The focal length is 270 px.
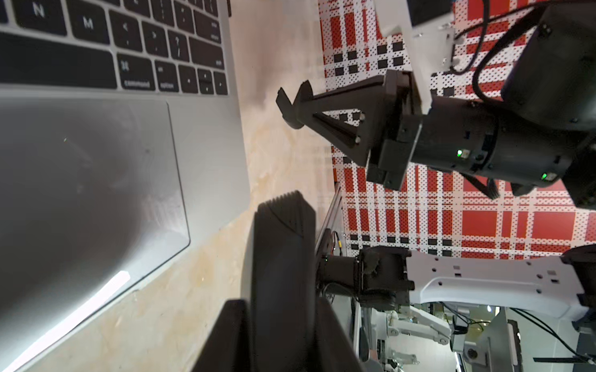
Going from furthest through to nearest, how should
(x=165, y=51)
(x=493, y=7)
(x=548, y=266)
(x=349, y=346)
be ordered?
(x=493, y=7), (x=548, y=266), (x=165, y=51), (x=349, y=346)

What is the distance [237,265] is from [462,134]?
205mm

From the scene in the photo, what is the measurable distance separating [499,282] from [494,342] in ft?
1.75

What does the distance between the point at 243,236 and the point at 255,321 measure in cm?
18.6

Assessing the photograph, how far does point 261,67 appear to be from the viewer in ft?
0.95

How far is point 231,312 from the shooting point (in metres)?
0.08

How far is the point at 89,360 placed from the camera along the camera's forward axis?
0.12 meters

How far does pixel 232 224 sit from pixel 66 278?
0.14m

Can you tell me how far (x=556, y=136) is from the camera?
7.71 inches

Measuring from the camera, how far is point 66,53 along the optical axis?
9.6cm

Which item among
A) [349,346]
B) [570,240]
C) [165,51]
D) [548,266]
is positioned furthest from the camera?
[570,240]

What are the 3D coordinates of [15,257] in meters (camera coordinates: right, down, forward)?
(-0.097, 0.023, 0.086)

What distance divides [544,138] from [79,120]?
27.4 centimetres

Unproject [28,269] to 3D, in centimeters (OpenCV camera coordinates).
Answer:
(-9.5, 2.8, 9.0)

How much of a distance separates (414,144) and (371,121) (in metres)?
0.04

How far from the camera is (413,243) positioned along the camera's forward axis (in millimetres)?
785

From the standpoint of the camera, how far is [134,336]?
140 mm

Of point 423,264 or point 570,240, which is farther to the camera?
point 570,240

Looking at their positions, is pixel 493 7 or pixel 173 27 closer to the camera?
pixel 173 27

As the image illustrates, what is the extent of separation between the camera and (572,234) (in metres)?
0.68

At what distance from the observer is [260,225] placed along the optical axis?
0.08 metres

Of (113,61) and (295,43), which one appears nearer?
(113,61)

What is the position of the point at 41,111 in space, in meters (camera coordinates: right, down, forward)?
(-0.095, -0.026, 0.089)
